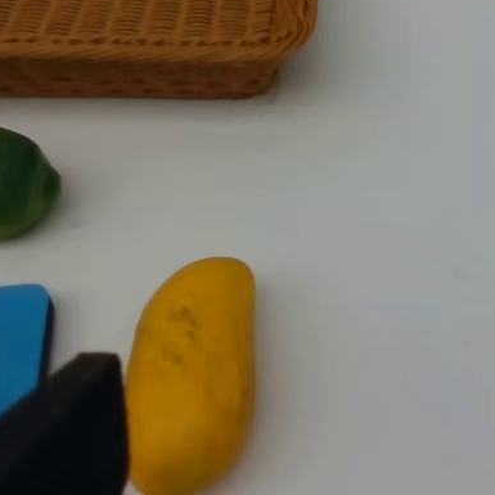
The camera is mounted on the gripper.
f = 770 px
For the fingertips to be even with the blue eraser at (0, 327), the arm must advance 24.6 centimeters.
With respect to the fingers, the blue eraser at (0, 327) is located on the left.
